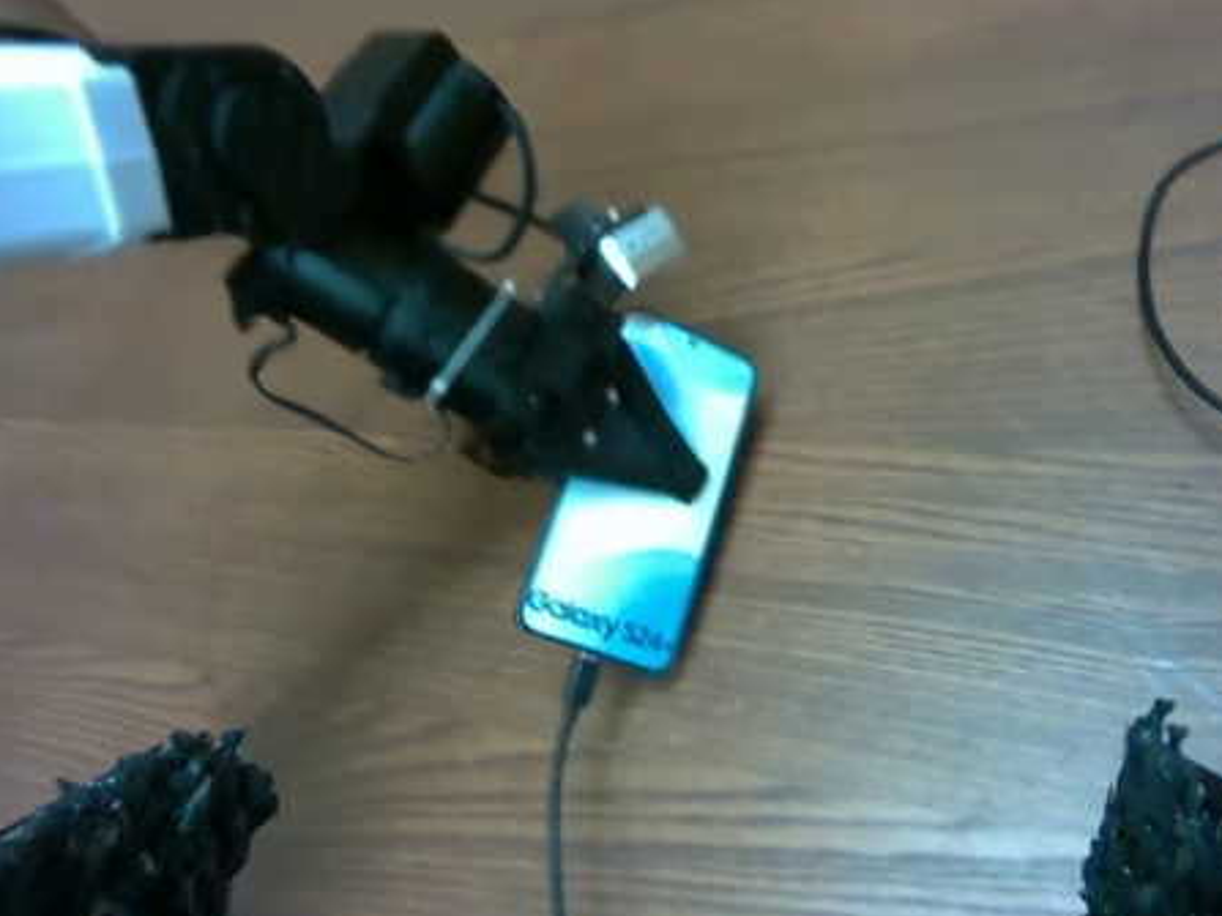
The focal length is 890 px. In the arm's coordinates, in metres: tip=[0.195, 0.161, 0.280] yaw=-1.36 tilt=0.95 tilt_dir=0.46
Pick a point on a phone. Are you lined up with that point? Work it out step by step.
Phone: at (611, 600)
Where the gripper would land if lowered straight down: (940, 887)
Error right in the picture ≈ -0.127 m
Error up in the picture ≈ 0.117 m
Picture right, in the arm's axes = (cos(yaw), sin(yaw)) = (cos(-1.36), sin(-1.36)) = (0.209, -0.978)
Picture up, in the arm's axes = (-sin(yaw), cos(yaw)) = (0.978, 0.209)
Move = error right × picture right + error up × picture up = -0.127 × (0.209, -0.978) + 0.117 × (0.978, 0.209) = (0.088, 0.149) m
New position = tip + move = (0.195, 0.161) + (0.088, 0.149) = (0.283, 0.310) m
Distance to move = √(0.088² + 0.149²) = 0.173 m
Lined up (within 0.02 m)? 0.173 ≥ 0.02, so no
